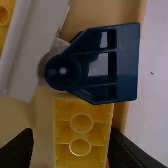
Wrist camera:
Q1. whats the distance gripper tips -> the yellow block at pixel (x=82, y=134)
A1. 0.018 meters, roughly.

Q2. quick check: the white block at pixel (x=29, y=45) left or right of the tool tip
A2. Left!

